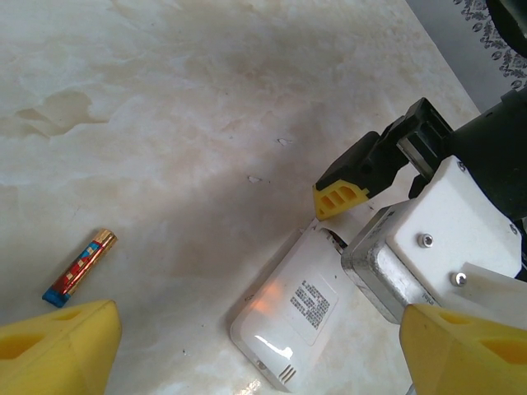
jaw tips to the orange-gold battery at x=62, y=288 forward along the approach axis:
1.8 inches.
fingertip-to-orange-gold battery lateral offset:
Left 3.6 inches.
